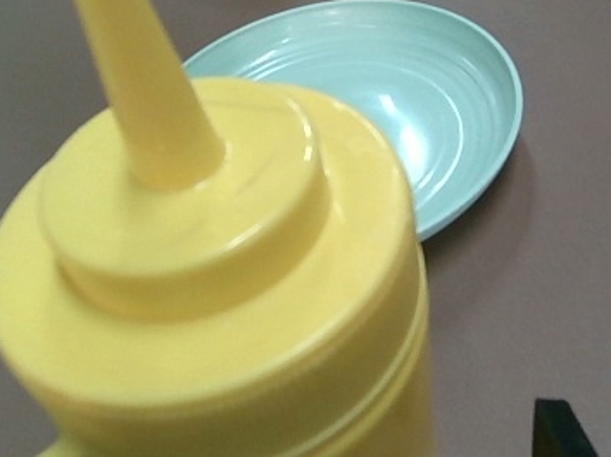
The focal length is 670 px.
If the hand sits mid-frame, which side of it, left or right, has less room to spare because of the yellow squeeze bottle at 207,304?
Left.

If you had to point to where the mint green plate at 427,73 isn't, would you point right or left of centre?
Left.

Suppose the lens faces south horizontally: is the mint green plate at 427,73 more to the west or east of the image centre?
West.

